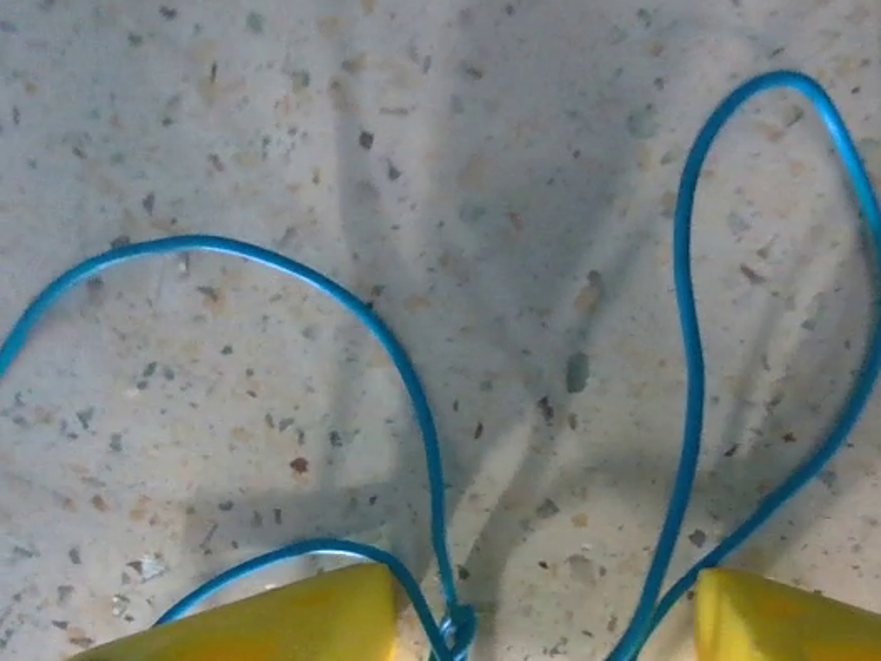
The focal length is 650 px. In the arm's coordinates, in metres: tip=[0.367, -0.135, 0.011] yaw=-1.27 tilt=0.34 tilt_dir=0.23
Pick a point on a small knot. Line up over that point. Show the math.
Small knot: pixel (453, 631)
Where the gripper would land: (541, 598)
Gap right in the image ≈ -0.013 m
Gap up in the image ≈ -0.004 m
Image right, in the arm's axes = (cos(yaw), sin(yaw)) = (cos(-1.27), sin(-1.27)) = (0.296, -0.955)
Image up, in the arm's axes = (-sin(yaw), cos(yaw)) = (0.955, 0.296)
Move = gap right * image right + gap up * image up = -0.013 * (0.296, -0.955) + (-0.004) * (0.955, 0.296) = (-0.008, 0.011) m
New position = tip + move = (0.367, -0.135) + (-0.008, 0.011) = (0.359, -0.124) m
Distance to move = sqrt((-0.008)^2 + 0.011^2) = 0.014 m
Lined up before moving (within 0.02 m)? 0.014 < 0.02, so yes
